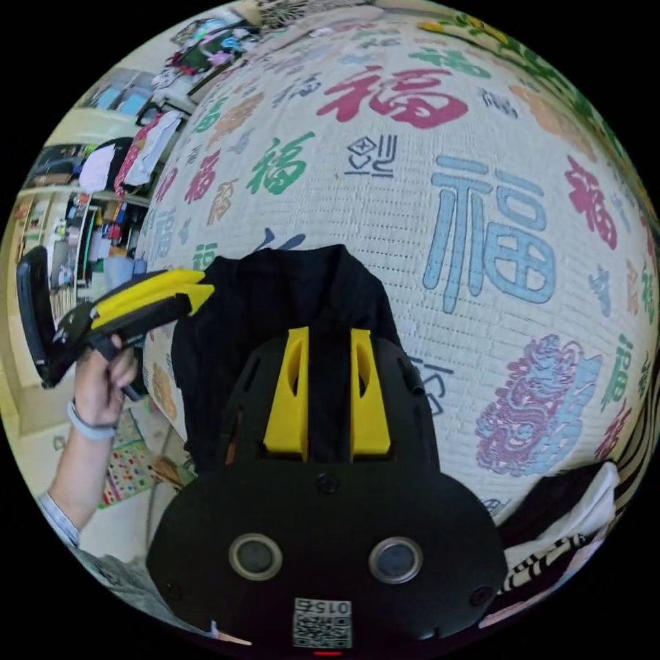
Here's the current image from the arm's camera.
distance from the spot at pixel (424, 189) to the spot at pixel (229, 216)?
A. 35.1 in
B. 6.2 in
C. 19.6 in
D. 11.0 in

D. 11.0 in

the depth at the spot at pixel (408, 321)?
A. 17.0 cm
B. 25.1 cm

A. 17.0 cm

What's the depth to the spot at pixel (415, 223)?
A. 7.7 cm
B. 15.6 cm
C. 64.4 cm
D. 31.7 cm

B. 15.6 cm

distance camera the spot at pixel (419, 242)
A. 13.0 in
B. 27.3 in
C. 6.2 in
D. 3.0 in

C. 6.2 in

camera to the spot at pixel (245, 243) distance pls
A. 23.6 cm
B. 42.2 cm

A. 23.6 cm

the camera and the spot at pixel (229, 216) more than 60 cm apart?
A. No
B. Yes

A. No

